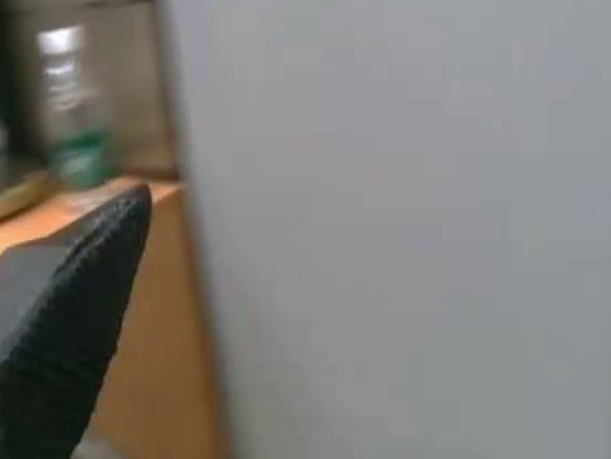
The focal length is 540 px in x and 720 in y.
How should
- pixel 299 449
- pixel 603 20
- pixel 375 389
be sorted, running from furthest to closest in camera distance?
pixel 299 449 → pixel 375 389 → pixel 603 20

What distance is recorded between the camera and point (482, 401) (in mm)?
537

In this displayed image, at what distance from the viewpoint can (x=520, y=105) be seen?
16.17 inches

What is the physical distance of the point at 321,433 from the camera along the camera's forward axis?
0.70 m

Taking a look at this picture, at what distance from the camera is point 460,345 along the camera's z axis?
52.7 centimetres

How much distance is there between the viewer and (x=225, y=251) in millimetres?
677

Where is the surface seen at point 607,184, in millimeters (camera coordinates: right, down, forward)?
(232, -26, 396)

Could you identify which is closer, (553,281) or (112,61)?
(553,281)

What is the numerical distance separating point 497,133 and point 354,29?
14.2 centimetres

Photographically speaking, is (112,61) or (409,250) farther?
(112,61)

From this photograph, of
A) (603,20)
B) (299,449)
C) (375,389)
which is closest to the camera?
(603,20)

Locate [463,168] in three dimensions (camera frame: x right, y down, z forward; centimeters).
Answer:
(13.7, -4.0, 45.8)

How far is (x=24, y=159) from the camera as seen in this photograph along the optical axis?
82.7cm

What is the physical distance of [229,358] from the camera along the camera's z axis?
2.542 ft

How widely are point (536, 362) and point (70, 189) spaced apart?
21.52 inches

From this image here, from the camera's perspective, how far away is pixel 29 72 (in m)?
0.77

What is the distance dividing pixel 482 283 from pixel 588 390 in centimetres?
11.5

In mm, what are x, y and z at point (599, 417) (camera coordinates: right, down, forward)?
(265, 127, 470)

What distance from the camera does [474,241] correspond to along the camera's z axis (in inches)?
18.78

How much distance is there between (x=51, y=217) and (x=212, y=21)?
0.29m

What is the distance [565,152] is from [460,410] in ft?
0.80

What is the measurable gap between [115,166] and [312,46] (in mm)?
348
